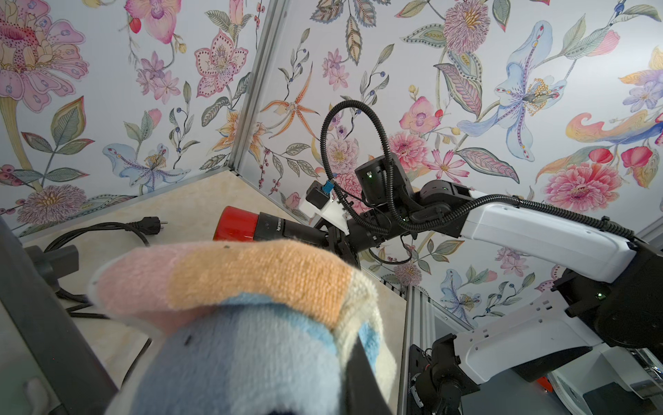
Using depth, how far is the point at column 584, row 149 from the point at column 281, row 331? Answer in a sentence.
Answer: I get 75.8 cm.
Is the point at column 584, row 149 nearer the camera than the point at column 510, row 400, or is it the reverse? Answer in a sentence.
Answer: I'd say the point at column 584, row 149.
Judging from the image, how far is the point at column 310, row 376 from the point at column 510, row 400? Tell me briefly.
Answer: About 86.1 cm, straight-line.
